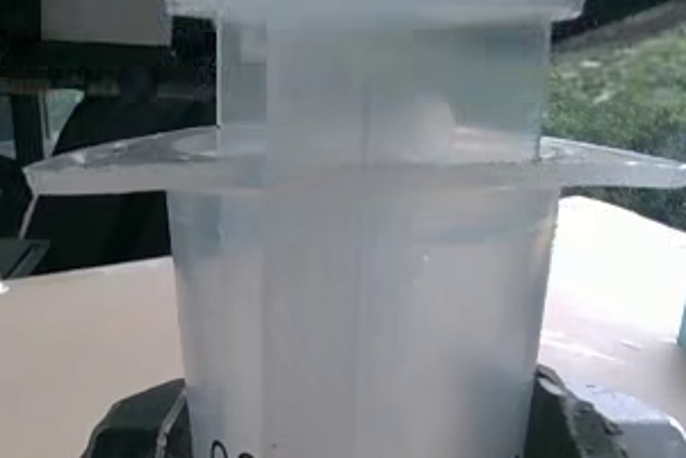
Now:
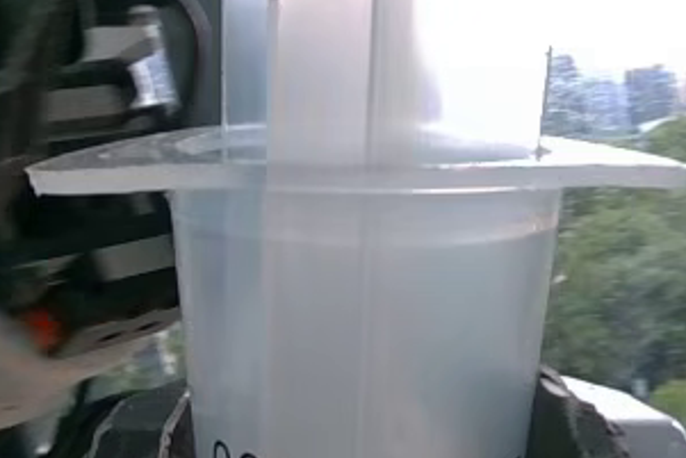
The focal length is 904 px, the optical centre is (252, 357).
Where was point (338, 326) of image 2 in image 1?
moved
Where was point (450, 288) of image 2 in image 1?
moved
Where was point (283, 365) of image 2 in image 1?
moved
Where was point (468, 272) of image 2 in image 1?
moved
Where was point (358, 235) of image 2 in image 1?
moved
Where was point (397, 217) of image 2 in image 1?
moved
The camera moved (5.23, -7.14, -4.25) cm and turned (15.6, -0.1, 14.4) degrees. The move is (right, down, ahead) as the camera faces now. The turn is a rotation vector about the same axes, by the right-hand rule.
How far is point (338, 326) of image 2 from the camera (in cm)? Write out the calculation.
Same point in image 1: it moved, so can't triangulate
Depth ≈ 7.3 cm
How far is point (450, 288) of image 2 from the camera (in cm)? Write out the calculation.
Same point in image 1: it moved, so can't triangulate
Depth ≈ 7.1 cm
